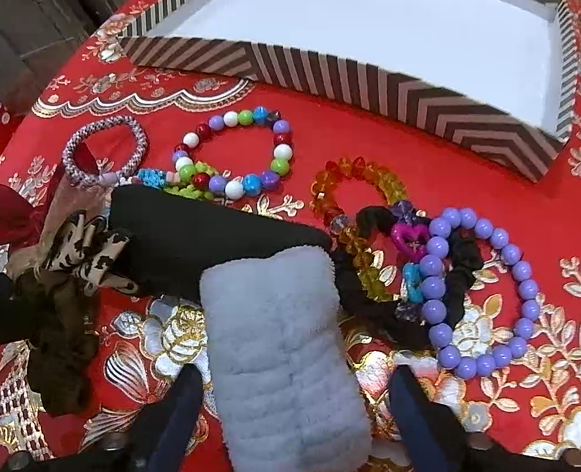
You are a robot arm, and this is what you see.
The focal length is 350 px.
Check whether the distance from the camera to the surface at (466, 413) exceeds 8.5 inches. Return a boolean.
false

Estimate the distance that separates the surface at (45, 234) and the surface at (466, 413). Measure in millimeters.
212 millimeters

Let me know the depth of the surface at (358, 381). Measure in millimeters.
Somewhere near 131 millimeters.

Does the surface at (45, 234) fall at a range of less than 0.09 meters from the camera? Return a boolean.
false

